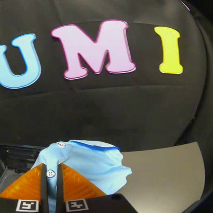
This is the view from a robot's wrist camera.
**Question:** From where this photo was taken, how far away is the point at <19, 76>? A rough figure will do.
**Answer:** 56cm

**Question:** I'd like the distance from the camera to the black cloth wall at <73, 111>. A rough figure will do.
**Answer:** 72cm

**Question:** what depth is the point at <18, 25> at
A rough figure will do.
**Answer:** 40cm

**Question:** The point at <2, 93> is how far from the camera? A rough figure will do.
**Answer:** 59cm

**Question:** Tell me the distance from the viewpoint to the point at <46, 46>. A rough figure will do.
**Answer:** 50cm

